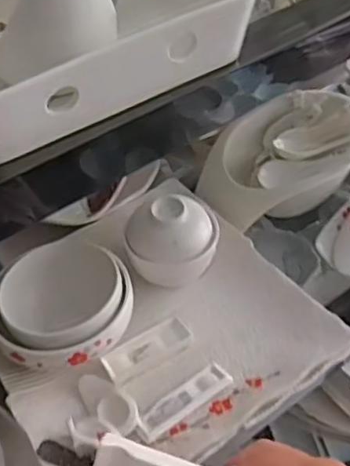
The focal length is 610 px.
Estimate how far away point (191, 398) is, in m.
0.60
